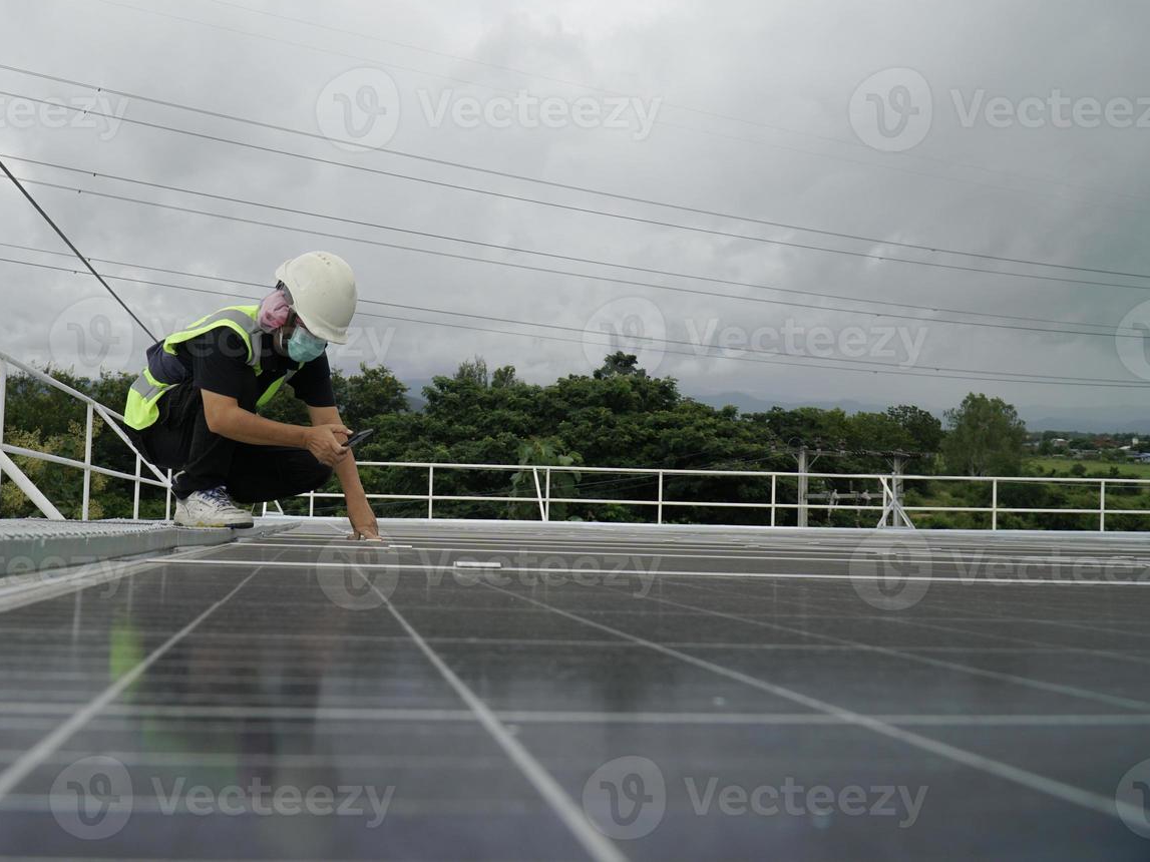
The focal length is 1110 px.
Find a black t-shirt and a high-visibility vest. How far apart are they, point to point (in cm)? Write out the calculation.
Black t-shirt: pixel (239, 375), depth ≈ 339.8 cm
High-visibility vest: pixel (205, 325), depth ≈ 348.1 cm
Difference across the image ≈ 19.8 cm
Depth difference = 348.1 - 339.8 = 8.3 cm
Total distance = √(difference across the image² + depth difference²) = √(19.8² + 8.3²) = 21.5 cm
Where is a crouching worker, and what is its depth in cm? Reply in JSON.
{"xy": [238, 387], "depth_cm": 340.9}
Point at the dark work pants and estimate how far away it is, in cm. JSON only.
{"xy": [223, 456], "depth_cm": 357.1}
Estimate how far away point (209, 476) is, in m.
3.653
